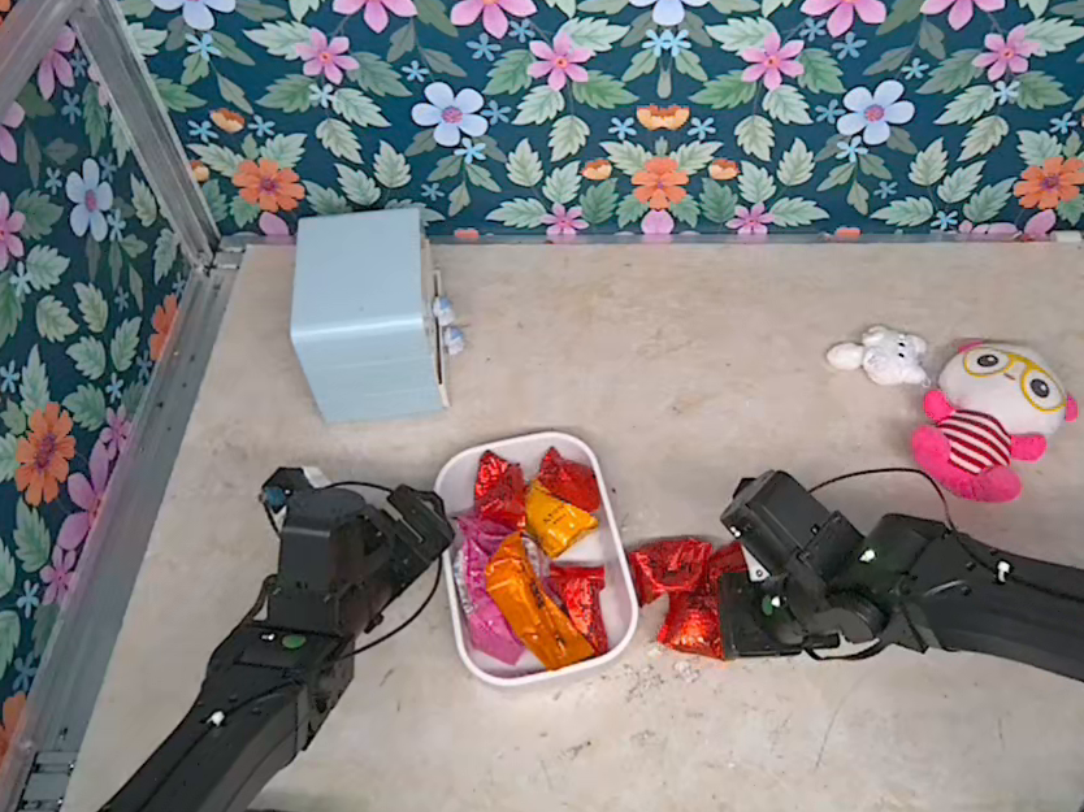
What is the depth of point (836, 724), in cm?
85.4
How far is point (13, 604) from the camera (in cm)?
90.7
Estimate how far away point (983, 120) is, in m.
1.13
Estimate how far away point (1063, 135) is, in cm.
114.4
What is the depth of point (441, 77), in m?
1.08
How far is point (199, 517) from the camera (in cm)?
98.3
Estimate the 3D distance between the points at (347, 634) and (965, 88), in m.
0.88
